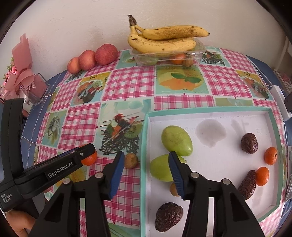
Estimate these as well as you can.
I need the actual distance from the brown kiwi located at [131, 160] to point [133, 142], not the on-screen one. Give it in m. 0.04 meters
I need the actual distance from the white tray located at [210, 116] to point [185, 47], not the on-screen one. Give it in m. 0.17 meters
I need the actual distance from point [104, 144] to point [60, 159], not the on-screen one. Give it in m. 0.12 meters
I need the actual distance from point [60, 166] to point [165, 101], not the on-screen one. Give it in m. 0.20 meters
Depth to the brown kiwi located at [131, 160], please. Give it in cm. 17 centimeters
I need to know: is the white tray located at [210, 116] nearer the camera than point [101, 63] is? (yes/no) yes
